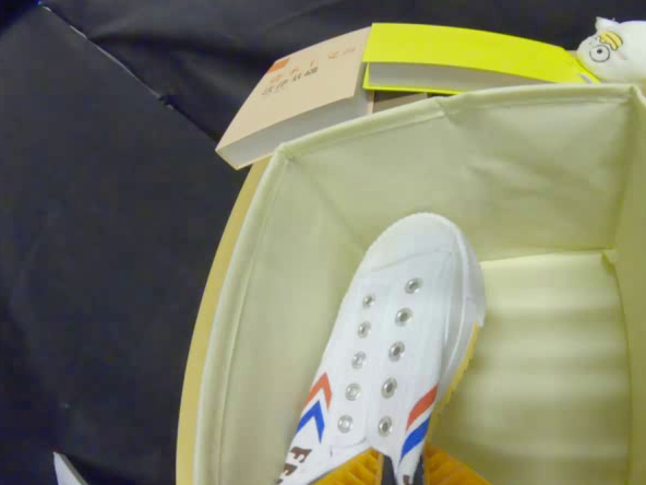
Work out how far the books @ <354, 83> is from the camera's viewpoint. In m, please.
Around 0.286 metres.
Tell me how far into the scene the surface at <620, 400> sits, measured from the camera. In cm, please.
Its depth is about 12.8 centimetres.
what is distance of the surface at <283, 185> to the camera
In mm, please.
It's roughly 175 millimetres from the lens.
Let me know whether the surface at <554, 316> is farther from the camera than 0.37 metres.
no
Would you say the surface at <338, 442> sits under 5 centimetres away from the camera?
no
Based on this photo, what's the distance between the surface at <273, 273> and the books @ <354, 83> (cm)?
That's roughly 22.4 centimetres.
